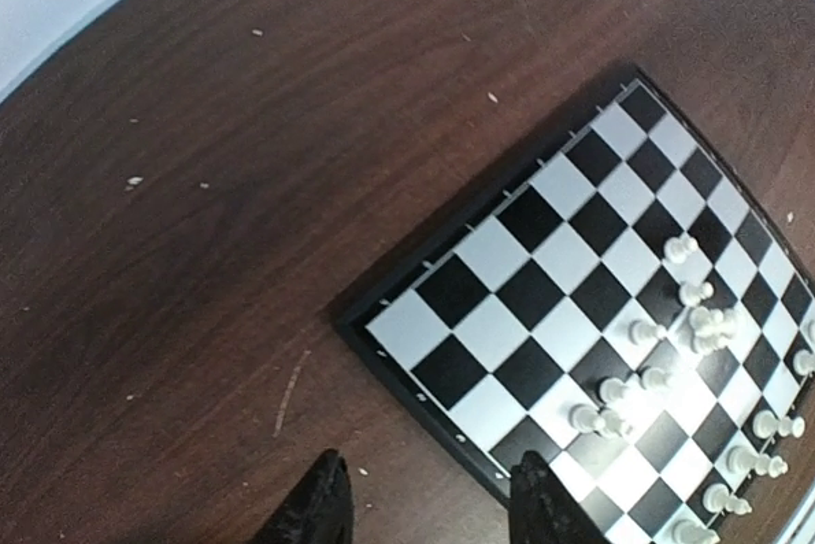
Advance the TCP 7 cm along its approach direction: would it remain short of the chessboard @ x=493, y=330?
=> yes
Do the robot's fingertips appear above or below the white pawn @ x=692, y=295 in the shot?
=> Below.
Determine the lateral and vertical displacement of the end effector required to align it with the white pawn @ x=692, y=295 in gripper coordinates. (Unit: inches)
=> 6.4 in to the right, 2.1 in down.
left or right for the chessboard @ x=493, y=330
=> Right for the chessboard @ x=493, y=330.
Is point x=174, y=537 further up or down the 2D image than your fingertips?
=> Down.
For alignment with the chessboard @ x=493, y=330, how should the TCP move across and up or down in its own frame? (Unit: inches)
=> 1.4 in to the right, 2.5 in down.
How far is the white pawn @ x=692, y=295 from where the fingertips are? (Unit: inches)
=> roughly 9.1 in
